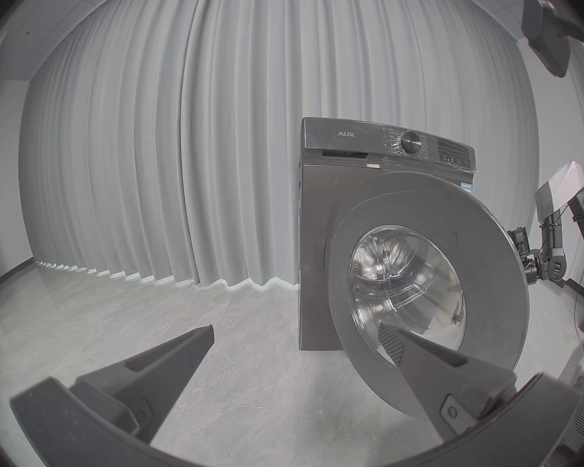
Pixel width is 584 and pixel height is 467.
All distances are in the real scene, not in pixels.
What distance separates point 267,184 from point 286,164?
15.3 cm

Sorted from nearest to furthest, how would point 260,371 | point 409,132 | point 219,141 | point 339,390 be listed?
point 409,132, point 339,390, point 260,371, point 219,141

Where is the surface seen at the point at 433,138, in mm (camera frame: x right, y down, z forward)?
(412, -278, 399)

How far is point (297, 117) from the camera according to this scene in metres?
0.846

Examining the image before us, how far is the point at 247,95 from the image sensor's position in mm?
783

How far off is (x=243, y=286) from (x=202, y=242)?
387 millimetres

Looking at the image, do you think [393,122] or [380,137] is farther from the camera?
[393,122]

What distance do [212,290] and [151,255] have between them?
1.651 ft

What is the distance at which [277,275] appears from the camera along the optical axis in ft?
3.749

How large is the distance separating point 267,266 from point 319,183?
0.782m

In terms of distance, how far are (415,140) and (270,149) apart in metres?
0.714

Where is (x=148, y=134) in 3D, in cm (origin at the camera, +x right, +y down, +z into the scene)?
(-87.3, -60.8, 82.2)

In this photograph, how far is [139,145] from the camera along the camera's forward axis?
0.831 m

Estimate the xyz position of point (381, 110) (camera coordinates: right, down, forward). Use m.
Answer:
(0.506, -0.700, 0.828)

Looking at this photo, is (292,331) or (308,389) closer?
(308,389)

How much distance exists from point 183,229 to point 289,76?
1.071 m

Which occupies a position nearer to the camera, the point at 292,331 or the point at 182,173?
the point at 292,331

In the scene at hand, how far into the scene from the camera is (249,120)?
0.826m

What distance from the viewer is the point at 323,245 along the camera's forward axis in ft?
1.643

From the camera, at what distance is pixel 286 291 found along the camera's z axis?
1089 mm

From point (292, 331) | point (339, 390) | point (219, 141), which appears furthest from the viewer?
point (219, 141)

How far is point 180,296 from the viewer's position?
39.04 inches

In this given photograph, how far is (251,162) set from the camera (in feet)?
2.943
